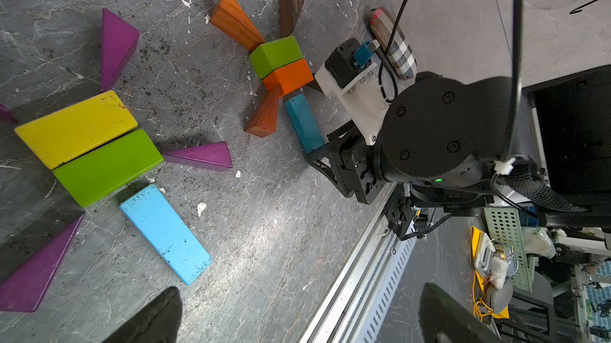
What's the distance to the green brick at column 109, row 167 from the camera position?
174 mm
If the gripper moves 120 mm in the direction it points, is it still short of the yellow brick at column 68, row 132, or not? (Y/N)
N
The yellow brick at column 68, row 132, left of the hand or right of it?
left
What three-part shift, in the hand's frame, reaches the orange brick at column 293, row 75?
left: 9 mm; up: 46 mm; forward: 256 mm
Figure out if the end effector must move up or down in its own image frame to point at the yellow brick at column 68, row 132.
up
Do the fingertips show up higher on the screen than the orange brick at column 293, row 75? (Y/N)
N
